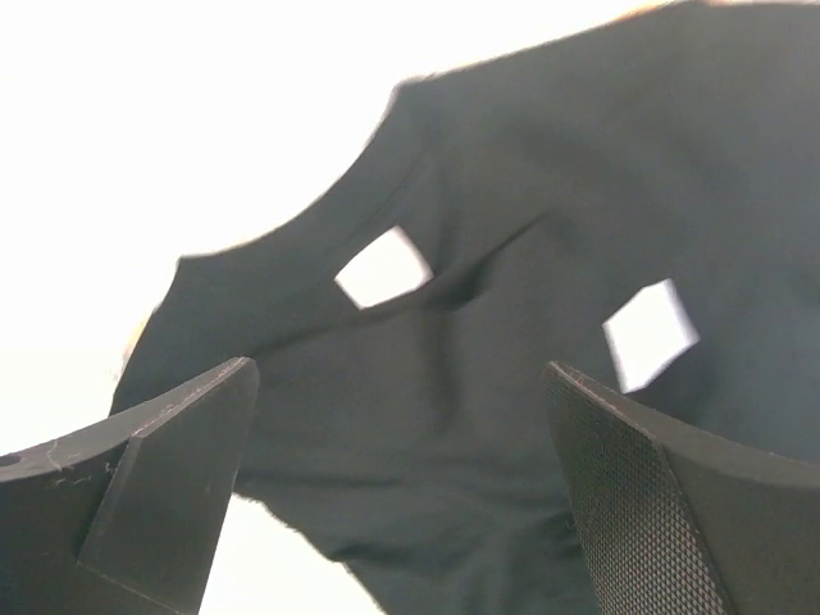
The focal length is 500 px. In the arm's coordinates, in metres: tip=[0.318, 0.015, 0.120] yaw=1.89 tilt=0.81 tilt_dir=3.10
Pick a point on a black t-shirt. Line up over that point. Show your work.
Black t-shirt: pixel (577, 172)
Spot straight below the gripper: (327, 324)
Gap right in the picture ≈ 0.135 m
Gap up in the picture ≈ 0.076 m
Picture right, in the arm's axes = (cos(yaw), sin(yaw)) = (cos(1.89), sin(1.89)) = (-0.314, 0.949)
Picture up, in the arm's axes = (-sin(yaw), cos(yaw)) = (-0.949, -0.314)
Move = gap right * picture right + gap up * picture up = 0.135 * (-0.314, 0.949) + 0.076 * (-0.949, -0.314) = (-0.115, 0.104) m
Goal = tip + move = (0.318, 0.015) + (-0.115, 0.104) = (0.203, 0.119) m
Distance to move = sqrt((-0.115)^2 + 0.104^2) = 0.155 m
Lined up before the move (within 0.02 m)? 0.155 >= 0.02, so no
